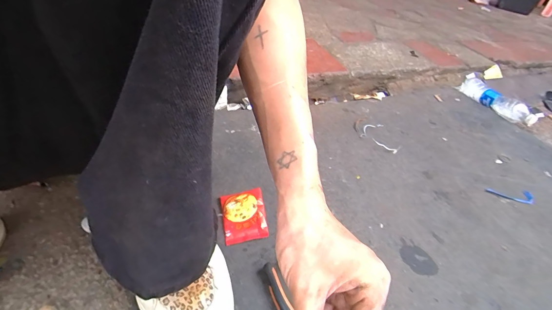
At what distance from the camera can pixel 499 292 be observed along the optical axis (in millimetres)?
427

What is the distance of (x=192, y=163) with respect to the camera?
161 mm

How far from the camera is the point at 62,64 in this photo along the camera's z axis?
17.3cm

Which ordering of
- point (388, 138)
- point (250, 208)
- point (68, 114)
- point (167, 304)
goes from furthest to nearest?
1. point (388, 138)
2. point (250, 208)
3. point (167, 304)
4. point (68, 114)

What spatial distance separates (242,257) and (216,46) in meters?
0.35

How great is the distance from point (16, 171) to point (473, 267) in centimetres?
64.1

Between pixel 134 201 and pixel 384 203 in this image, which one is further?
pixel 384 203

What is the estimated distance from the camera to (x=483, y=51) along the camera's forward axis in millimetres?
1552

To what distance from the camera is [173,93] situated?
5.08 inches

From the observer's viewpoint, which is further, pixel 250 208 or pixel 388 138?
pixel 388 138

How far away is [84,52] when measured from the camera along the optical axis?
0.543 feet

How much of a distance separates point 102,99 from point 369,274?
0.21 meters

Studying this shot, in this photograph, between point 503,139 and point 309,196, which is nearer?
point 309,196

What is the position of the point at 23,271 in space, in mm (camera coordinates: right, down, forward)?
(-332, 153, 383)

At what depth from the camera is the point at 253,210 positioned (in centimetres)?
46.4

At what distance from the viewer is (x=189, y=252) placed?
22.6cm

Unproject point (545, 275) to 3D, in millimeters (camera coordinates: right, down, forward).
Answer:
(430, 192, 465)

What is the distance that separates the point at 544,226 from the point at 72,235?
816 millimetres

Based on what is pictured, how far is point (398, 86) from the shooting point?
1.04 meters

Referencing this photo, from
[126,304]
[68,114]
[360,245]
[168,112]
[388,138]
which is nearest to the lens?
[168,112]

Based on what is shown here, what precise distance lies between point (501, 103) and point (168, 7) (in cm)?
121.9

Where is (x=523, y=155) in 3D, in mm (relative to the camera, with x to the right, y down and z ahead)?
(631, 2, 744)

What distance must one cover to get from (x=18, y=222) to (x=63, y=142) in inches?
8.98
